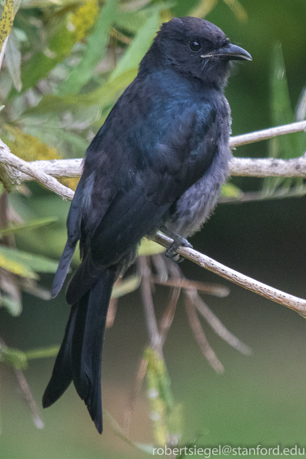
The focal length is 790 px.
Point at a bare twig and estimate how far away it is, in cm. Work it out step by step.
Location: (150, 306)
Endpoints: (141, 256), (163, 358)
Size in pixels = √((163 - 141)² + (358 - 256)²) = 104 px
Physical size ≈ 6.3 cm
Distance from the camera = focal length × physical size / size in pixels = 790 × 6.3 / 104 = 47.9 cm
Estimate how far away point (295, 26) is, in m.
0.64
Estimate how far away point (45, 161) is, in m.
0.39
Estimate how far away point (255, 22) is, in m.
0.62
